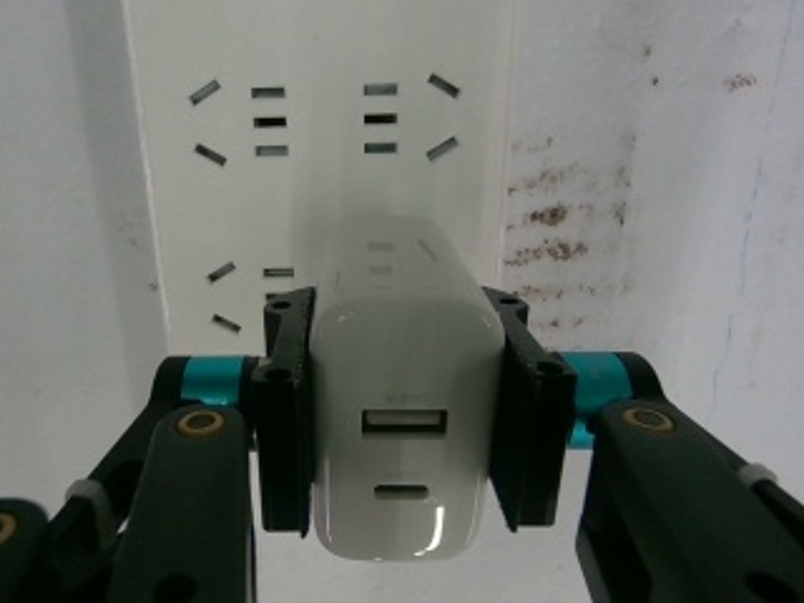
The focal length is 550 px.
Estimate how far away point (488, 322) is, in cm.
8.1
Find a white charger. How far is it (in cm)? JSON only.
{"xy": [405, 322], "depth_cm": 8.0}
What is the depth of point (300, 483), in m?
0.082
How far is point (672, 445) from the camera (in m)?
0.065
